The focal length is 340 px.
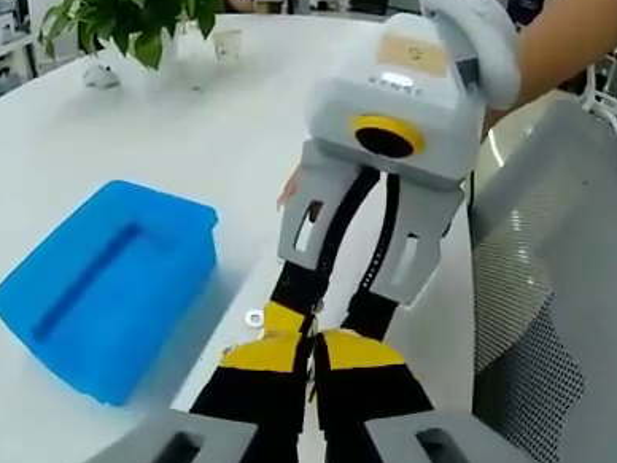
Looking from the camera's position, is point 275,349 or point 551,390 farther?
point 551,390

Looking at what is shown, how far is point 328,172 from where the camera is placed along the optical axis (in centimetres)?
17.0

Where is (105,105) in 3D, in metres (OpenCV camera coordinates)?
(-0.401, -0.232, 0.539)

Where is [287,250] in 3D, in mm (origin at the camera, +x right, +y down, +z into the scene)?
(-11, 10, 171)

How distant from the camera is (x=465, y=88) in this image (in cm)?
10.4

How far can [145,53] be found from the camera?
481 mm

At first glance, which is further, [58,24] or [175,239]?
[58,24]

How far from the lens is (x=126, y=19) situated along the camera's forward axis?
17.15 inches

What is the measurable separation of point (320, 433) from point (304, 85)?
61.0 centimetres

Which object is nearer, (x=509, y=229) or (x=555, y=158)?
(x=555, y=158)

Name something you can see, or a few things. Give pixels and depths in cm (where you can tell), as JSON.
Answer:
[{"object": "grey mesh chair", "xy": [573, 277]}, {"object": "blue container", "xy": [104, 284], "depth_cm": 25.0}]

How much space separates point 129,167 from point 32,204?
14.4cm

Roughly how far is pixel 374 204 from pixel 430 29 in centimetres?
25.1

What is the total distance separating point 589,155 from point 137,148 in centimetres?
53.6

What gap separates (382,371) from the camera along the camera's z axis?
8.6 centimetres

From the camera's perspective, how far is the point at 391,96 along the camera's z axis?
10.3cm

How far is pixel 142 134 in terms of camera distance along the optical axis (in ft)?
1.481

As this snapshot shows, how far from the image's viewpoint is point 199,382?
203 mm
